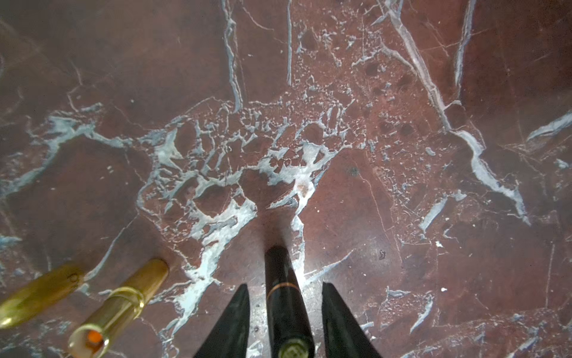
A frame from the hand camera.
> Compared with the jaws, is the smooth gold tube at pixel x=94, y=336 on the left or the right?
left
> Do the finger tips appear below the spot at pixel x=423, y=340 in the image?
no
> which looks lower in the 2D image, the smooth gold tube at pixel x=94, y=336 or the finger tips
the smooth gold tube at pixel x=94, y=336
